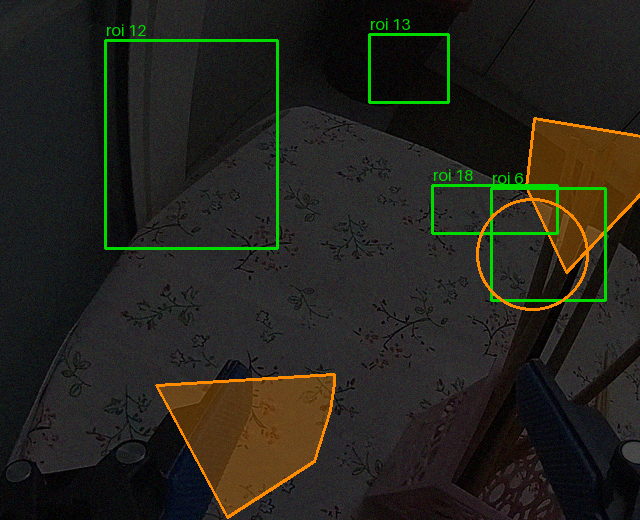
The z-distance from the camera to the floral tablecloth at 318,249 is 13.0 in.
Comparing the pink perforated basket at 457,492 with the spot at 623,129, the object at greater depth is the spot at 623,129.
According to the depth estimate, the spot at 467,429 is 6.8 in from the camera.
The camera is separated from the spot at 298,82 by 34.6 in.
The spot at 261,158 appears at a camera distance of 14.1 in.
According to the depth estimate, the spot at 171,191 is 13.9 in from the camera.
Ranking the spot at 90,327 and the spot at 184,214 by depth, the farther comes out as the spot at 184,214.
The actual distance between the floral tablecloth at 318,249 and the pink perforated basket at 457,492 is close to 8.4 in.
